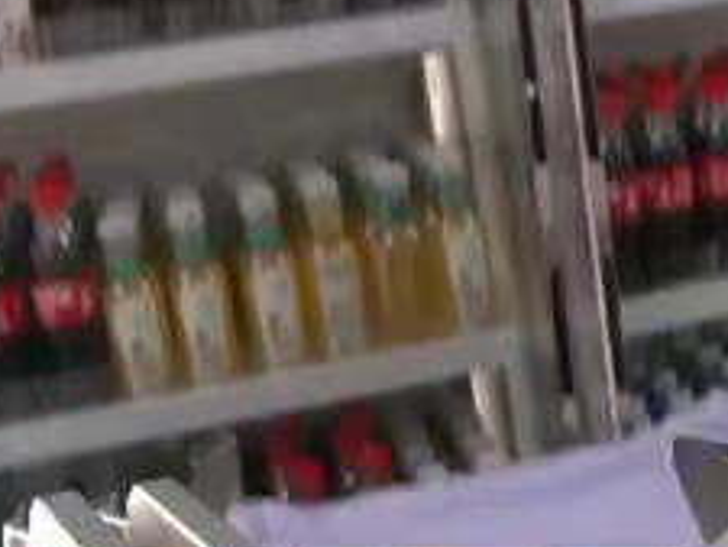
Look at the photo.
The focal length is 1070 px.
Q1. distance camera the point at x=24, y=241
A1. That's 31.5 inches.

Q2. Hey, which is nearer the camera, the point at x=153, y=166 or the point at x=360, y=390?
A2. The point at x=360, y=390 is closest.

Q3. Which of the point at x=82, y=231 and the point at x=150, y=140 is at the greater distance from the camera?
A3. The point at x=150, y=140, it's more distant.

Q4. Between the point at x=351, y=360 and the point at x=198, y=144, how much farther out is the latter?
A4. It's 9.7 inches farther away.

